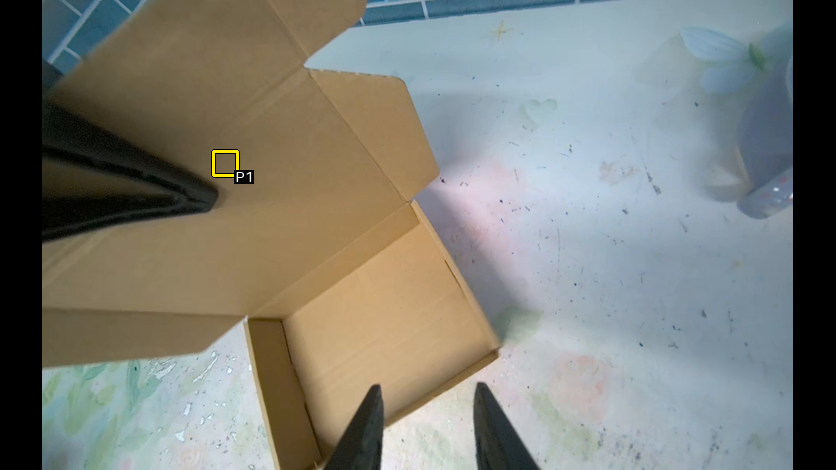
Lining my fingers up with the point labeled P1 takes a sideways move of 0.10 m left.
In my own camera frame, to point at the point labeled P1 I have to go up.
